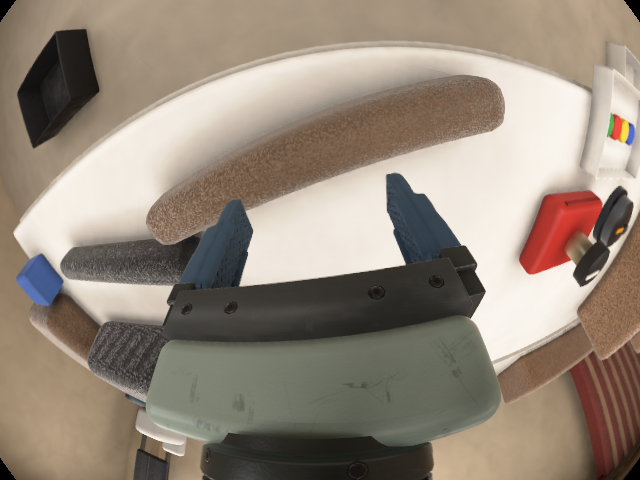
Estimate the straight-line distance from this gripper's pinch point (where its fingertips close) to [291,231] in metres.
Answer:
0.189

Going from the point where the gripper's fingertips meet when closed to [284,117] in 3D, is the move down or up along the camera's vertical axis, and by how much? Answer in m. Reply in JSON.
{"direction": "up", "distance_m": 0.113}

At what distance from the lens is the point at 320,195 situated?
0.300m

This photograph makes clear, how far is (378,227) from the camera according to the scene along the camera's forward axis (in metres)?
0.335

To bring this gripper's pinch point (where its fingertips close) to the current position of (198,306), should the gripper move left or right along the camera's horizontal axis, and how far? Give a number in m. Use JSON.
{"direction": "left", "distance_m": 0.036}

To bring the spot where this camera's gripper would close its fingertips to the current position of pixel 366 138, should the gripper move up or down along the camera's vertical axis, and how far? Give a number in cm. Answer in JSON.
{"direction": "up", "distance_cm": 5.9}

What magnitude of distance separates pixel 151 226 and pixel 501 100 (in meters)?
0.400

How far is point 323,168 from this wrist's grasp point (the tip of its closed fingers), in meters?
0.058

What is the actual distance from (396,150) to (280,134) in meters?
0.103

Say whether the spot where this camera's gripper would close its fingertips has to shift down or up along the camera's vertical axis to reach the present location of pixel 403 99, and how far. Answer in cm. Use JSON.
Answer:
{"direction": "up", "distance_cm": 9.3}

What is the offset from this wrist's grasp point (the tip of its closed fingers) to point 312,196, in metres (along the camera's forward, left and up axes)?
(0.149, 0.006, 0.033)

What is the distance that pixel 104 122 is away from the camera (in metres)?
0.862

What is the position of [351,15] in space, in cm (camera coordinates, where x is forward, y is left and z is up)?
(68.0, -13.8, 98.5)

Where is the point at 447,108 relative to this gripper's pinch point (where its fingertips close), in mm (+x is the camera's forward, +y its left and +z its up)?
(5, -112, 88)

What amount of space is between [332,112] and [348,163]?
0.158ft

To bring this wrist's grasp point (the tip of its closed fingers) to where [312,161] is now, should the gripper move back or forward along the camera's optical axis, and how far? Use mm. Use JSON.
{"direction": "forward", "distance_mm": 38}

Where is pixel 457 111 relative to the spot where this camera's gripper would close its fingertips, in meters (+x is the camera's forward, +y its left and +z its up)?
(0.004, -0.122, 0.087)

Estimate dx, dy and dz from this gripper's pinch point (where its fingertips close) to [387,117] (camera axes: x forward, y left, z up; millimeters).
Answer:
(15, -58, 76)

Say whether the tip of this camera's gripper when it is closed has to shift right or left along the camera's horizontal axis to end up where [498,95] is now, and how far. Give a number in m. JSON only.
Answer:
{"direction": "right", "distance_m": 0.170}

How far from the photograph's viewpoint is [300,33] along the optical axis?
73.9 centimetres
